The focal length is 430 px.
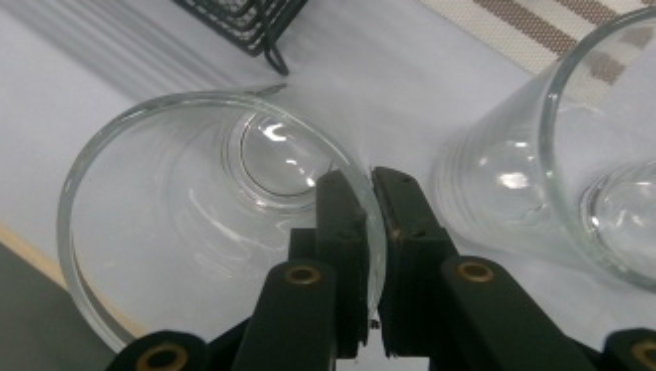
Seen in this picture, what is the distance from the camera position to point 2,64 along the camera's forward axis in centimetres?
20.7

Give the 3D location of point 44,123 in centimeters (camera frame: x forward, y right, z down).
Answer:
(20.5, -13.7, -3.0)

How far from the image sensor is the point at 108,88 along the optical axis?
0.21 m

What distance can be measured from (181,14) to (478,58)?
5.73 inches

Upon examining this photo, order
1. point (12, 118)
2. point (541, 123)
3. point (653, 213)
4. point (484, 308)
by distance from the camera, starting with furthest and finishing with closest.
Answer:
point (12, 118) → point (653, 213) → point (541, 123) → point (484, 308)

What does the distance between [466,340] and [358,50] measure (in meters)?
0.17

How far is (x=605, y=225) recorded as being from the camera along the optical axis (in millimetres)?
182

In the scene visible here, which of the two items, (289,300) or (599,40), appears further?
(599,40)

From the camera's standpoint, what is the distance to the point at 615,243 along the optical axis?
180mm

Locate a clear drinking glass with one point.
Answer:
(199, 201)

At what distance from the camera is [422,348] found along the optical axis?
8.2cm

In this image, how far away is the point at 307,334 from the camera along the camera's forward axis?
0.197 feet

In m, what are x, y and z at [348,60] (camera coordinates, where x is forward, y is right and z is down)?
(0.206, 0.010, -0.060)

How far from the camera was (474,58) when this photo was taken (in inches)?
8.09

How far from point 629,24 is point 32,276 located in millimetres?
301

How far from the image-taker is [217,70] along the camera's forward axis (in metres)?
0.21

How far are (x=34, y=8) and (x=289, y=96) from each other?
136mm

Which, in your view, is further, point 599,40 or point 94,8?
point 94,8
